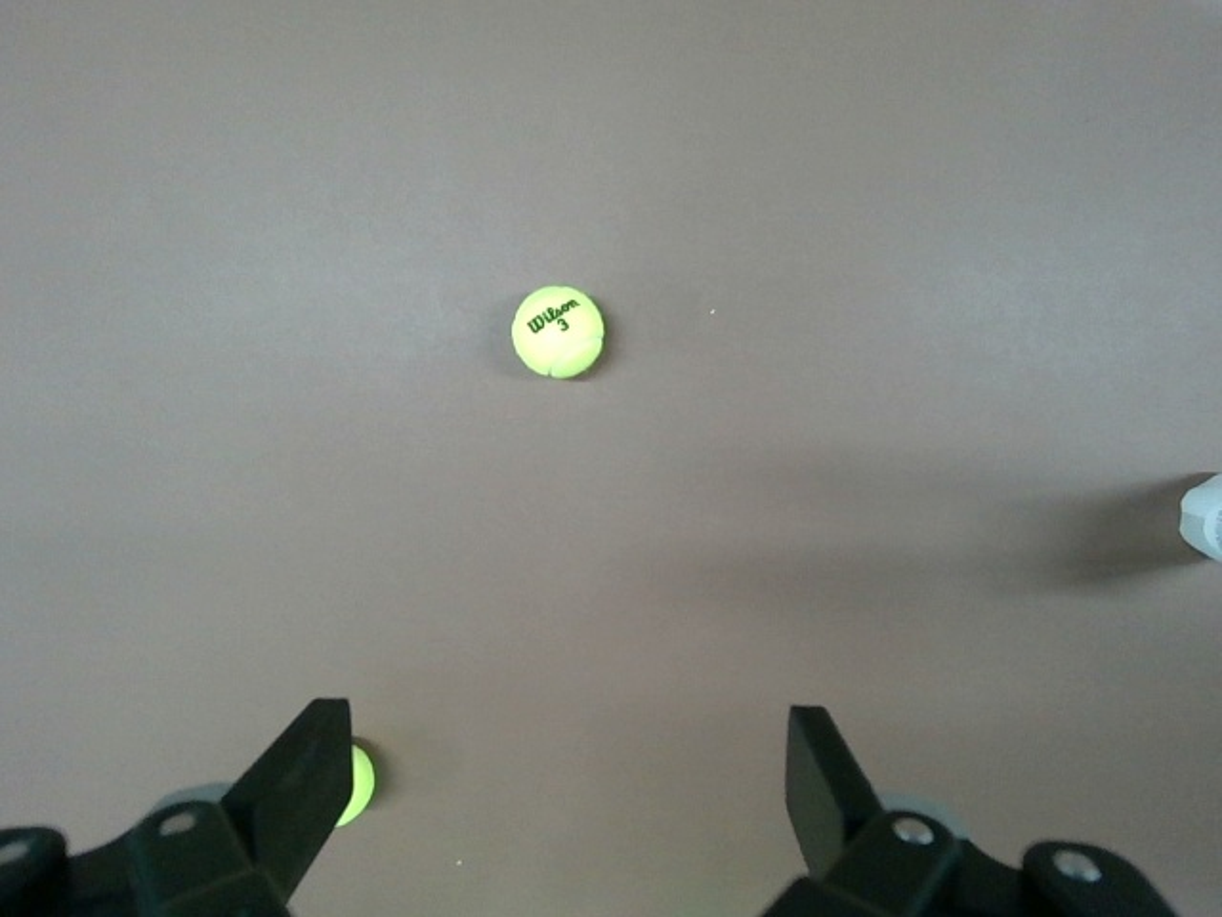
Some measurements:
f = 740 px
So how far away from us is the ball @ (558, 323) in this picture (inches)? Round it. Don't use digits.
Twenty-one inches
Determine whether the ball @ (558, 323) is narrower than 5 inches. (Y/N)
Y
